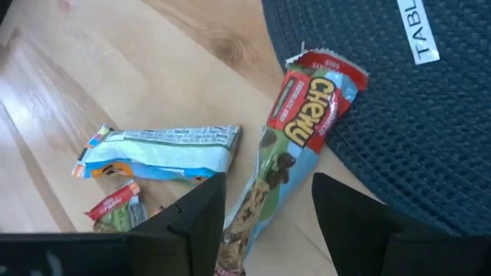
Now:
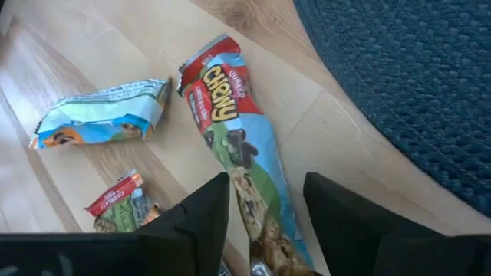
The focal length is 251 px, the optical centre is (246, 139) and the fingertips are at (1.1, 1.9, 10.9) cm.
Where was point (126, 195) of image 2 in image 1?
[124, 201]
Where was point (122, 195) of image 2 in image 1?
[119, 202]
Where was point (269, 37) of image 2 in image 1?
[253, 73]
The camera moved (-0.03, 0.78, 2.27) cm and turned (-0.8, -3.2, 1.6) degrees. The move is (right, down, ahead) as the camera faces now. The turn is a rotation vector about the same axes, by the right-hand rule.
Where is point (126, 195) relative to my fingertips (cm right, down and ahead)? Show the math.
Same point in image 1: (124, 201)
Lens distortion: small
Corrected for the turn = (124, 201) rotated by (0.8, 3.2, -1.6) degrees = (143, 199)
Disparity in x = 143 - 126 = 17 px
Pixels from centre = 143 - 246 = -103 px
Depth = (focal length * move right - pixels from centre * move ahead) / disparity = (251 * (-0.03) - (-103) * 2.27) / 17 = (-7.53 - (-233.81)) / 17 = 226.28 / 17 = 13.3 cm
Right of the camera = (x - centre x) * depth / focal length = (126 - 246) * 13.3 / 251 = -6.4 cm
Down from the camera = (y - centre y) * depth / focal length = (195 - 139) * 13.3 / 251 = 3.0 cm
From the fingertips = (right, down, depth) - fingertips = (-6.4, 3.0, 13.3) - (1.1, 1.9, 10.9) = (-7.5, 1.1, 2.4) cm
Between the fingers? no
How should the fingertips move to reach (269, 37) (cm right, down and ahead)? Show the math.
Same point in image 1: (253, 73)
Lens distortion: small
Corrected for the turn = (253, 73) rotated by (0.8, 3.2, -1.6) degrees = (265, 69)
Disparity in y = 69 - 37 = 32 px
Pixels from centre = 69 - 139 = -70 px
Depth = (focal length * move down - pixels from centre * move ahead) / disparity = (251 * 0.78 - (-70) * 2.27) / 32 = (195.78 - (-158.9)) / 32 = 354.68 / 32 = 11.1 cm
Right of the camera = (x - centre x) * depth / focal length = (269 - 246) * 11.1 / 251 = 1.0 cm
Down from the camera = (y - centre y) * depth / focal length = (37 - 139) * 11.1 / 251 = -4.5 cm
From the fingertips = (right, down, depth) - fingertips = (1.0, -4.5, 11.1) - (1.1, 1.9, 10.9) = (-0.1, -6.4, 0.2) cm
Between the fingers? no
